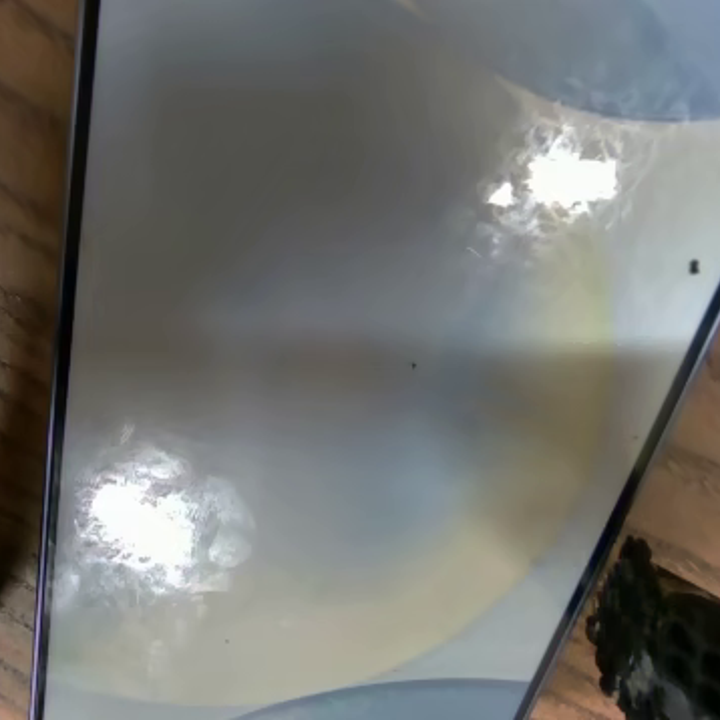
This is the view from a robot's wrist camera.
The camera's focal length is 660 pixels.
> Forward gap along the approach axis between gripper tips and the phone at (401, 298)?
0.7 cm
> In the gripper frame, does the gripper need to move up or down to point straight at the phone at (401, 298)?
Up
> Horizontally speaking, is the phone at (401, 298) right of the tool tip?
Yes
